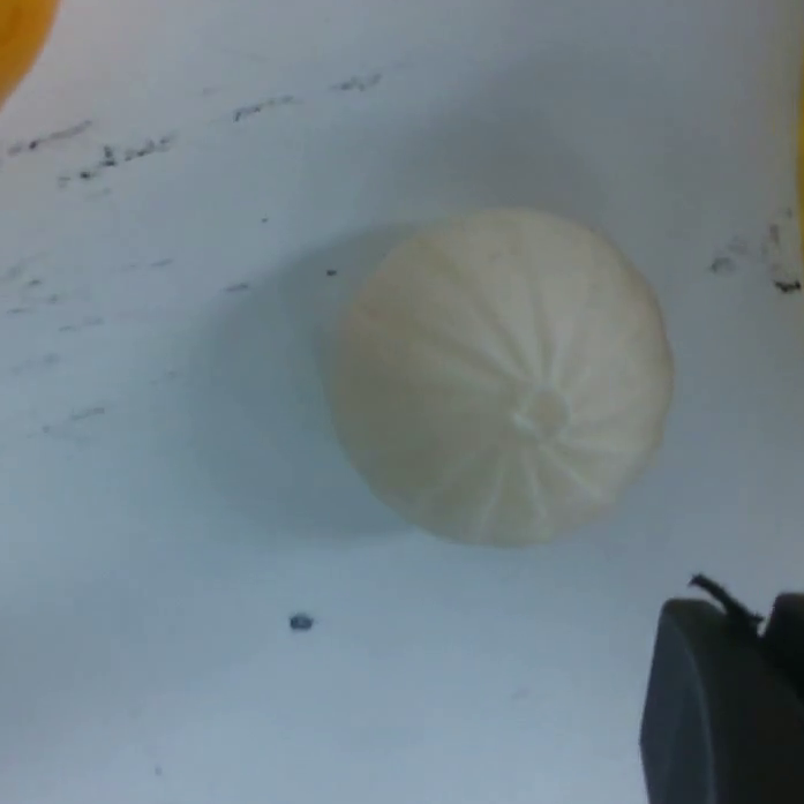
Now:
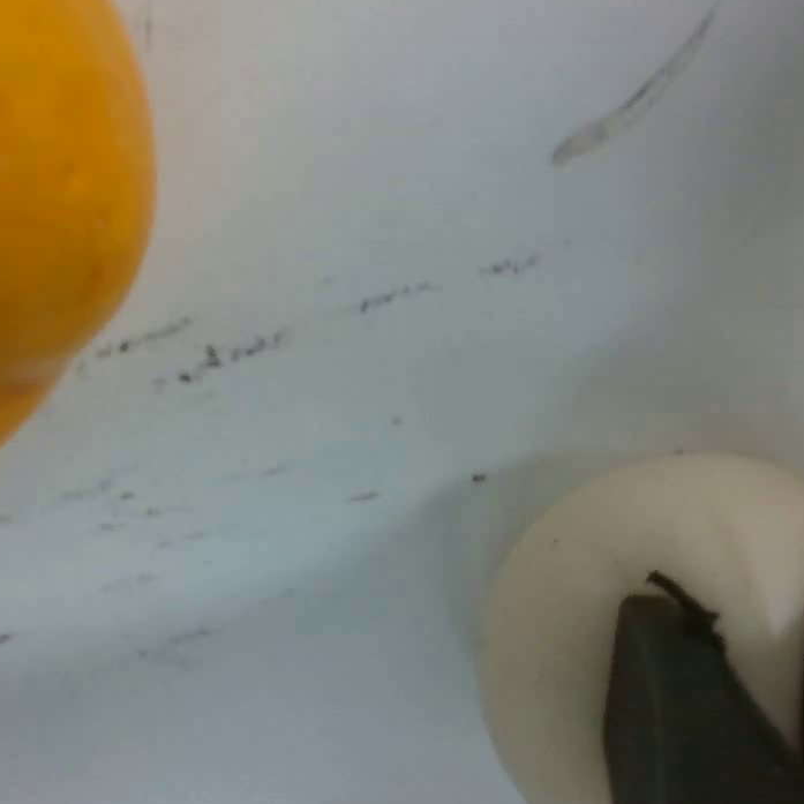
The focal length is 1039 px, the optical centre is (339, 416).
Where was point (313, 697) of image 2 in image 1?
[199, 460]
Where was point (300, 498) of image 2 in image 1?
[186, 285]
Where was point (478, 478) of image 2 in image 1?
[331, 272]
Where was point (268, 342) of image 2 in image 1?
[156, 146]
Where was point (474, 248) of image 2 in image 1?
[328, 68]
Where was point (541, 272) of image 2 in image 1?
[382, 90]
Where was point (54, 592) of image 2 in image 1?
out of view
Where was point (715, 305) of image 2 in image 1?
[521, 120]
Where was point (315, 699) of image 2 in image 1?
[201, 462]
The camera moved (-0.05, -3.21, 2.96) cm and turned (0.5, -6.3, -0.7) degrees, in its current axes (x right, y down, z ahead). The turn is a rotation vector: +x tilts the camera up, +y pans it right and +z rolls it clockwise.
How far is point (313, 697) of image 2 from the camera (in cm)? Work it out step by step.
Same point in image 1: (199, 460)
Lens distortion: small
Without the rotation = (199, 460) rotated by (-0.5, 6.3, 0.7) degrees = (313, 468)
Disparity in y = 468 - 697 = -229 px
Pixels from centre = 468 - 416 = 52 px
Depth = (focal length × move down - pixels from centre × move ahead) / disparity = (1039 × (-3.21) - 52 × 2.96) / (-229) = (-3335.19 - 153.92) / (-229) = -3489.11 / (-229) = 15.2 cm
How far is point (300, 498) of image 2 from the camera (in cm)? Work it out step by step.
Same point in image 1: (186, 285)
Lens distortion: small
Without the rotation = (186, 285) rotated by (-0.5, 6.3, 0.7) degrees = (303, 294)
Disparity in y = 294 - 498 = -204 px
Pixels from centre = 294 - 416 = -122 px
Depth = (focal length × move down - pixels from centre × move ahead) / disparity = (1039 × (-3.21) - (-122) × 2.96) / (-204) = (-3335.19 - (-361.12)) / (-204) = -2974.07 / (-204) = 14.6 cm
